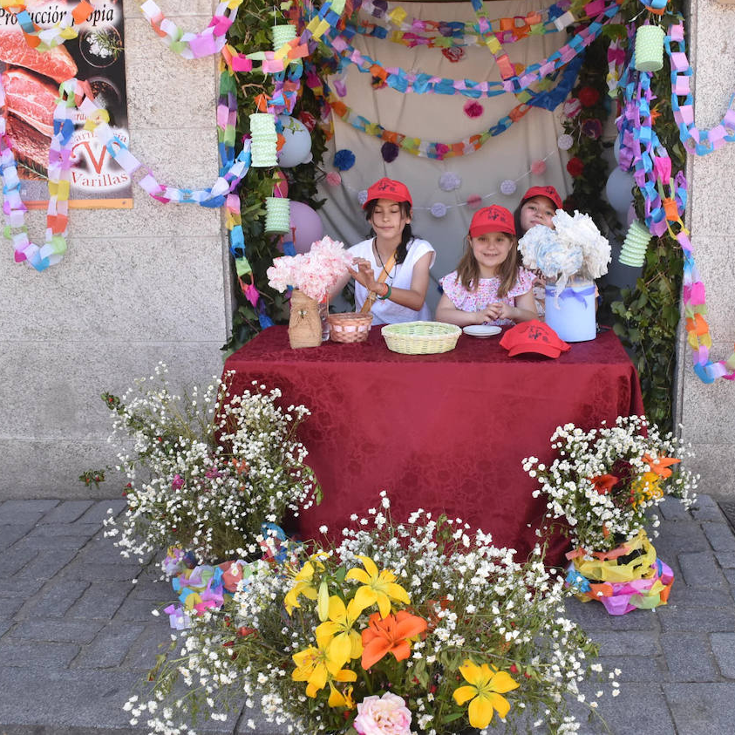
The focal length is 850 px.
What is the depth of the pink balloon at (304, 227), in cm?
475.0
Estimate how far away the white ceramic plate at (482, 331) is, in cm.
385.2
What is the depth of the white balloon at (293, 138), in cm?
454.7
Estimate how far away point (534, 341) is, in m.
3.47
